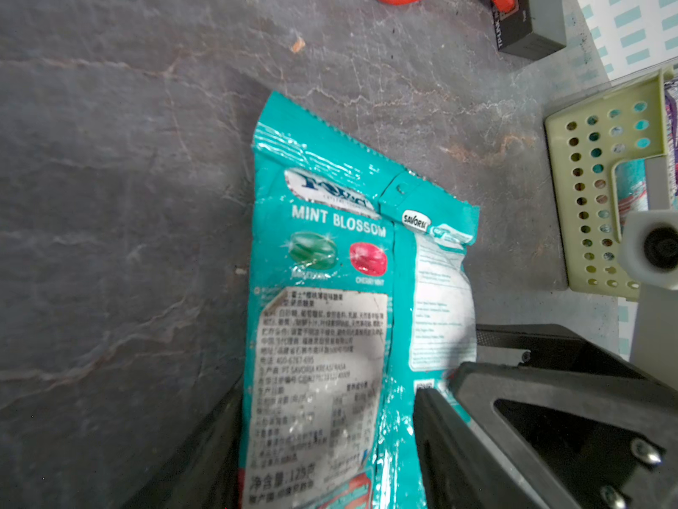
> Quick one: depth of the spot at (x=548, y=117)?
approximately 31.0cm
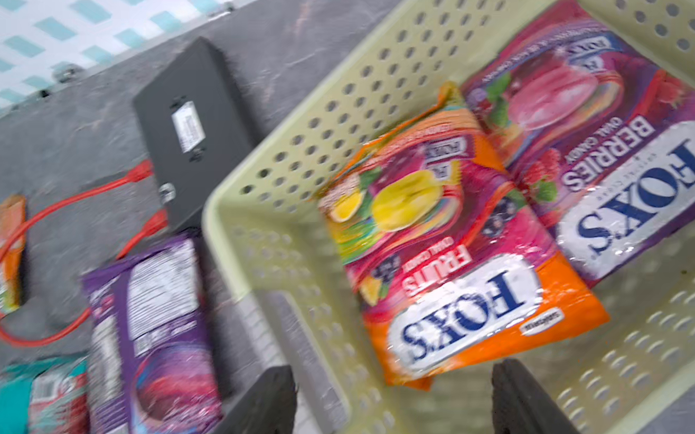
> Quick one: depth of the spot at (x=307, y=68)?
approximately 33.6cm
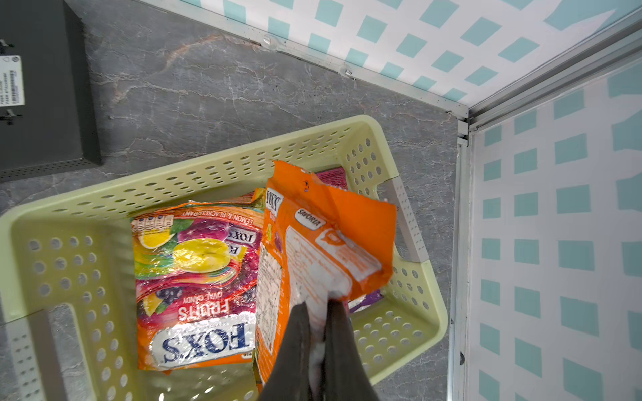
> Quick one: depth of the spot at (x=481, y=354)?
approximately 33.4cm
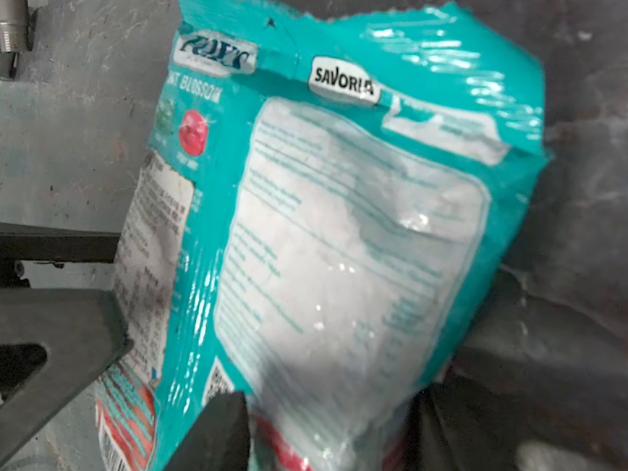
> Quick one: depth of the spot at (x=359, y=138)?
approximately 9.5cm
